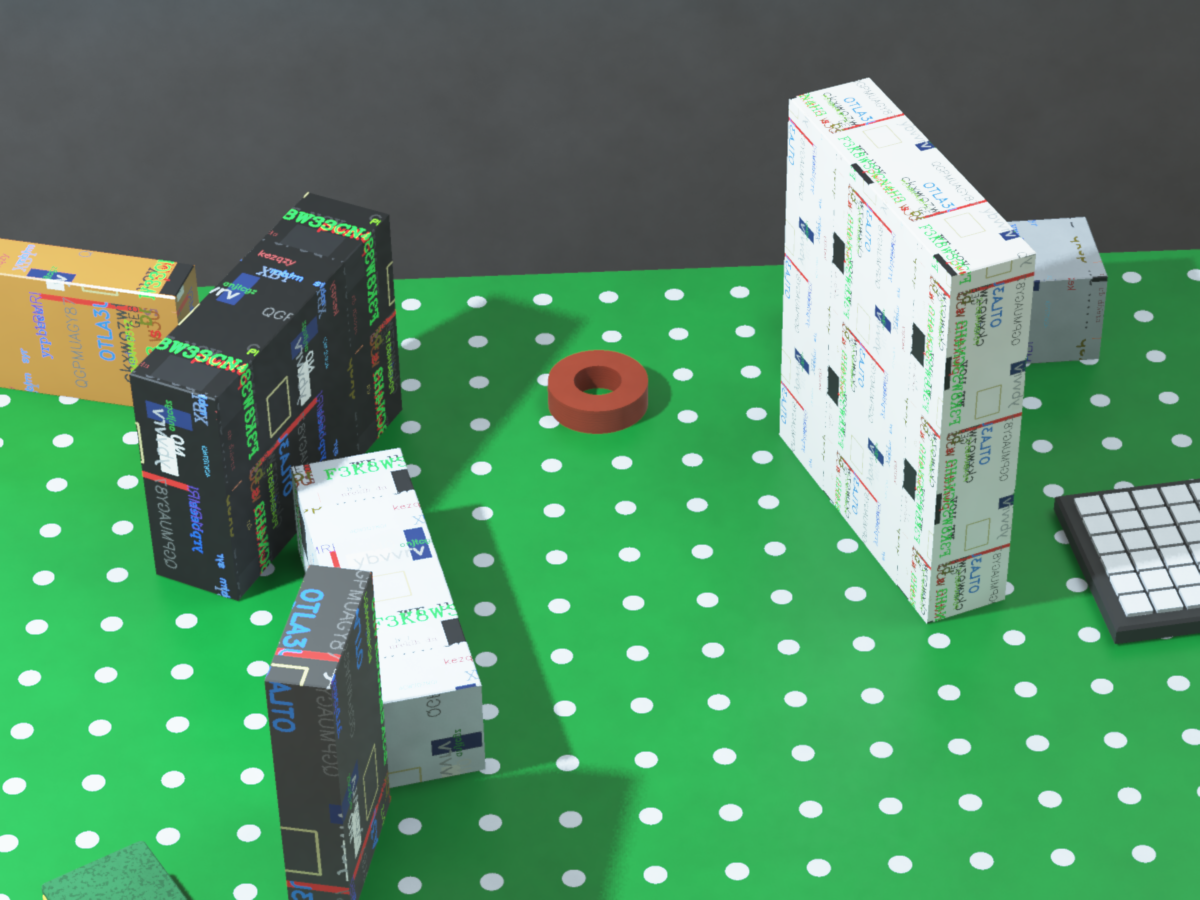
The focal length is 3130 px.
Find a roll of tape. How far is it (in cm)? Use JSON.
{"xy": [597, 407], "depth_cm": 205.6}
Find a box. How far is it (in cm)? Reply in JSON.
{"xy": [903, 346], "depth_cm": 183.7}
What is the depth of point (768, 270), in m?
2.207
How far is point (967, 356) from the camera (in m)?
1.793
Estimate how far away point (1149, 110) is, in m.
2.421
